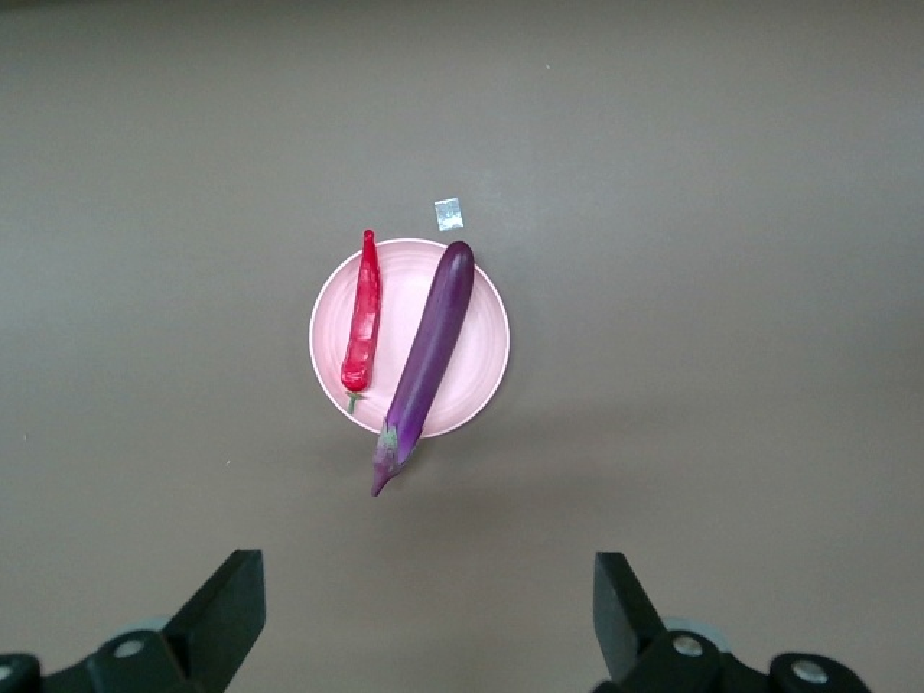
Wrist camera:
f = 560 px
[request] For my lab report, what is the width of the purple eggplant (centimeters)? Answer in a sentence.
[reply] Width-wise, the purple eggplant comes in at 3.8 cm.
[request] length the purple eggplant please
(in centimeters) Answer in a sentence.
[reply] At its longest, the purple eggplant measures roughly 24.7 cm.
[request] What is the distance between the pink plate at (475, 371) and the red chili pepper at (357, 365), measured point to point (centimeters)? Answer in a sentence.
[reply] The direct distance between the pink plate at (475, 371) and the red chili pepper at (357, 365) works out to 11.7 cm.
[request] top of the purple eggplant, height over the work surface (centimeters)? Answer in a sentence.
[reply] The top of the purple eggplant is 4.3 cm above the work surface.
